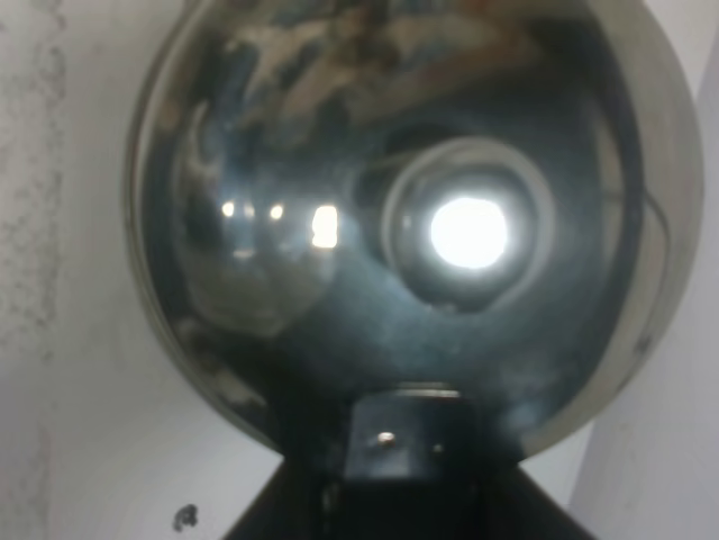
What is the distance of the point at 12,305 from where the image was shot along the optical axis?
0.504 ft

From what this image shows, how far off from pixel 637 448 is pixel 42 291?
48.3cm

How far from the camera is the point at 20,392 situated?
16.2 cm

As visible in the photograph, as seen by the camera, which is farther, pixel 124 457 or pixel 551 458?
pixel 551 458

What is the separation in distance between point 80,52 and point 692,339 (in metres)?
0.458

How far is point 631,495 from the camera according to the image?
0.536 metres

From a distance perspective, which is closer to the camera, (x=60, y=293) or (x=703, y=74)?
(x=60, y=293)

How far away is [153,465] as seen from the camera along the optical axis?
7.84 inches

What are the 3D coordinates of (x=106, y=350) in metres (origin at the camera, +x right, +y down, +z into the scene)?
(-0.065, 0.020, 0.175)

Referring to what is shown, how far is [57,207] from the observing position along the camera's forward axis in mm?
153

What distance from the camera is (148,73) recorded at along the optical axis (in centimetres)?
15.7

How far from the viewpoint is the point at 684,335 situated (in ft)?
1.609

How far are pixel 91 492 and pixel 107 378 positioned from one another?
3.4cm

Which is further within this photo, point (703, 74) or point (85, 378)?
point (703, 74)

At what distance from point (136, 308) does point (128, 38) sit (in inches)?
2.60

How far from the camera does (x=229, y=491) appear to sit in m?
0.229

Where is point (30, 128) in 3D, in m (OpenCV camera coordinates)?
(-0.069, -0.029, 0.143)
